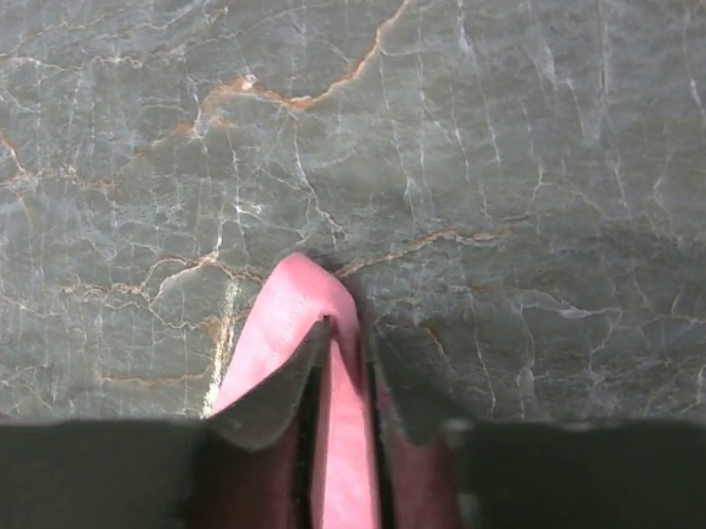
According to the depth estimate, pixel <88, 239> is 211 mm from the camera.
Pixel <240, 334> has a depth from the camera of 175 mm.
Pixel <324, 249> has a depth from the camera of 162 mm.
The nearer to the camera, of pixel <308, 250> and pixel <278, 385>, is pixel <278, 385>.
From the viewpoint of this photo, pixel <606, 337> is 126 mm away.
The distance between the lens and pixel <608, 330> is 126 mm.
